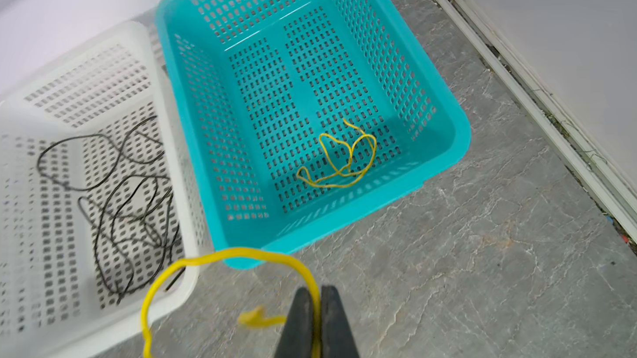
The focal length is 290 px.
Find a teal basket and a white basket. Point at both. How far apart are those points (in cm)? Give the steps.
Teal basket: pixel (293, 50), depth ~ 44.8 cm
White basket: pixel (51, 319), depth ~ 36.5 cm
Difference across the image ~ 44.6 cm
Depth difference = 44.8 - 36.5 = 8.3 cm
Total distance = sqrt(difference across the image**2 + depth difference**2) = sqrt(44.6**2 + 8.3**2) = 45.4 cm
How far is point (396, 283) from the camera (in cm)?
33.4
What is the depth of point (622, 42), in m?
0.280
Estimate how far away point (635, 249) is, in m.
0.311
